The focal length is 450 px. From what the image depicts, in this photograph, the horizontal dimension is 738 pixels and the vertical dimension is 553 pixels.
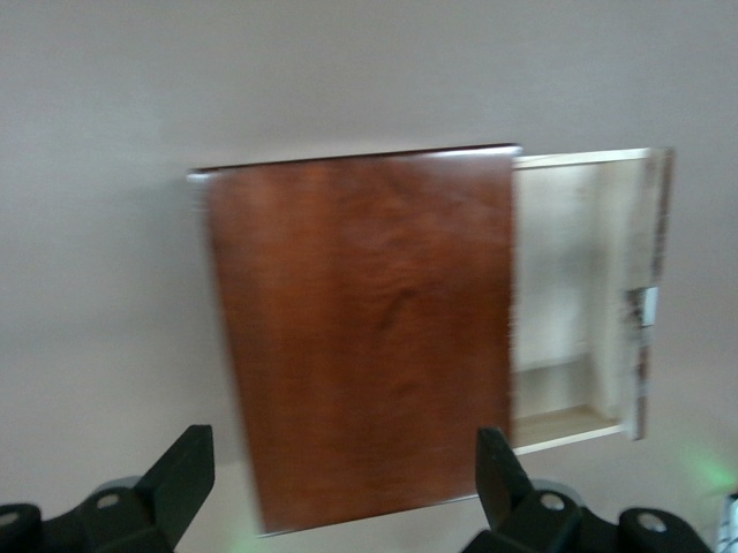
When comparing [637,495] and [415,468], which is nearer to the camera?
[415,468]

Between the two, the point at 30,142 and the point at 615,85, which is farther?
the point at 615,85

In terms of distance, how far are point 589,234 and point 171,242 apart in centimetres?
56.5

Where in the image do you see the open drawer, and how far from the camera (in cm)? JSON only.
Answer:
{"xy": [578, 287], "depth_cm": 65.3}

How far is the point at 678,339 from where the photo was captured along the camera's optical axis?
0.707m

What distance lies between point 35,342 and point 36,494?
222mm

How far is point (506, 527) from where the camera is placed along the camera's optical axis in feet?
0.306

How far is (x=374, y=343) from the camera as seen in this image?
392 mm

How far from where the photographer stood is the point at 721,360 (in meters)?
0.731

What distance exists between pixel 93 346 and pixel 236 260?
1.112ft

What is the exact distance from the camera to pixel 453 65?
54.8cm

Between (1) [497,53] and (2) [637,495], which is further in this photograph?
(2) [637,495]

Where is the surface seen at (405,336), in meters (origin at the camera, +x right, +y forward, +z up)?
(0.029, 0.395, -0.049)

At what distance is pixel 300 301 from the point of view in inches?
14.67

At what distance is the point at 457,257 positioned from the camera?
0.384 m

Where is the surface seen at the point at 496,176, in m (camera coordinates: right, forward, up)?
(0.103, 0.371, 0.087)

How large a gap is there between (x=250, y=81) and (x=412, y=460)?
453 millimetres

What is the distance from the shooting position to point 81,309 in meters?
0.552
